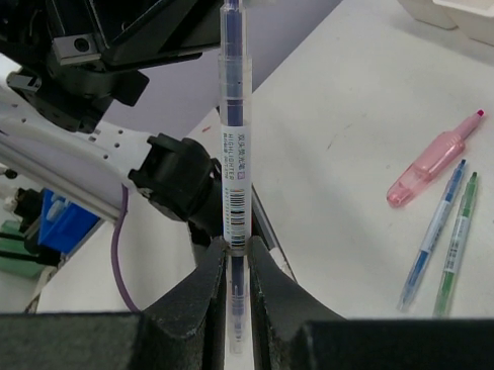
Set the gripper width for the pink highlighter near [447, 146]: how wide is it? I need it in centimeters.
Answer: My estimate is 2.5 cm.
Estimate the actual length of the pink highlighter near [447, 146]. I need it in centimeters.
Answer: Estimated 11.6 cm.
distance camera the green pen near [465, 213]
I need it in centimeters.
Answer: Looks like 32.1 cm.
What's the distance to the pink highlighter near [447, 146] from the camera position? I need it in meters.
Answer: 0.358 m.
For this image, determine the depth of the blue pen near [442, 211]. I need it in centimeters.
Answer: I'd say 33.3 cm.
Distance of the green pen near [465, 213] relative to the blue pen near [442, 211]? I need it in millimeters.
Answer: Roughly 17 mm in a straight line.
